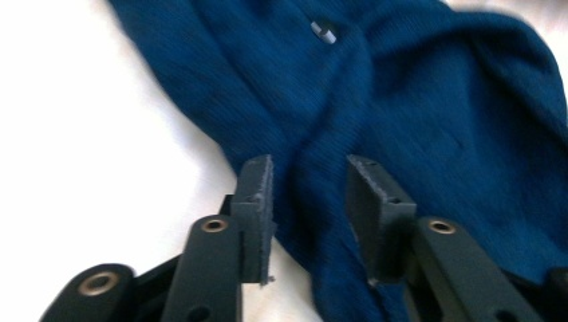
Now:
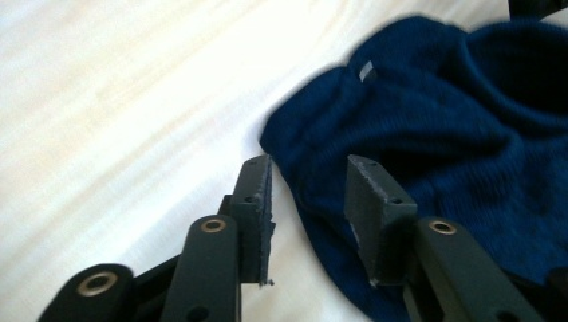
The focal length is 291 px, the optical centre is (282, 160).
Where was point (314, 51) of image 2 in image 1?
out of view
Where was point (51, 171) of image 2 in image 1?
out of view
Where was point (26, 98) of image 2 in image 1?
out of view
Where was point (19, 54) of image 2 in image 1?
out of view
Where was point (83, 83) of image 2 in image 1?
out of view
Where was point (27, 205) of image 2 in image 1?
out of view
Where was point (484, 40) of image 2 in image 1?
out of view
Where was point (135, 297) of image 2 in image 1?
on the gripper
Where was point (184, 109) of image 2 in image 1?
out of view
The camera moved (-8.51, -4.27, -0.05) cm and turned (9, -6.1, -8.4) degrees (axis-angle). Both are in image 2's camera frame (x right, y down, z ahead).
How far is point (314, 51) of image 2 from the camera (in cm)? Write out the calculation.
Match in image 1: out of view, so can't triangulate
Depth by eye: about 21.2 cm
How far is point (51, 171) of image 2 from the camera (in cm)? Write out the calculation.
Match in image 1: out of view, so can't triangulate
Depth by eye: about 16.7 cm
